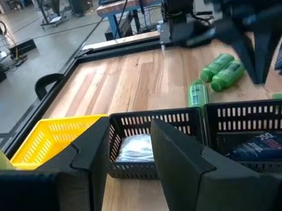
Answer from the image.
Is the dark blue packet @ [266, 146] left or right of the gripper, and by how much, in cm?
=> Approximately 19.7 cm to the right.
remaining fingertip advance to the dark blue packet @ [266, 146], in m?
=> Looks like 0.148 m.
